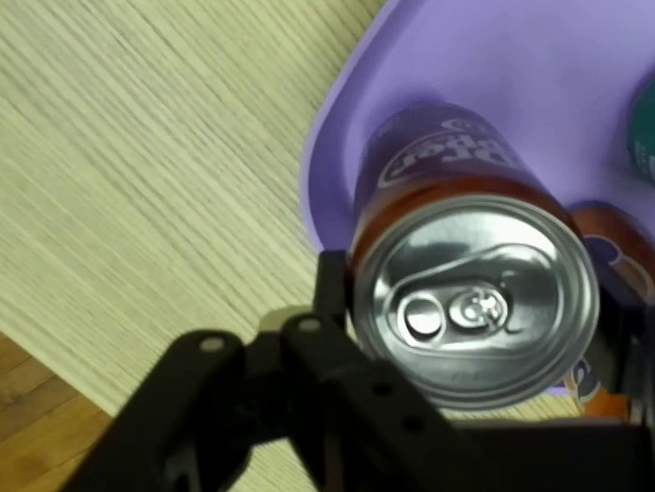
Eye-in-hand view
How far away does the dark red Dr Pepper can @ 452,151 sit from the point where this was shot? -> About 15.6 cm
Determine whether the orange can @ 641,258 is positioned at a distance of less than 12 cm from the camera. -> No
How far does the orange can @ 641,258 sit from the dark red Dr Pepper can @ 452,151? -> About 10.5 cm
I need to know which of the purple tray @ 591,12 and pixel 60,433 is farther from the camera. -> Pixel 60,433
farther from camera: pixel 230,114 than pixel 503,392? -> Yes
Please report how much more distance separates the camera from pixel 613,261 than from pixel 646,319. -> About 9.6 cm
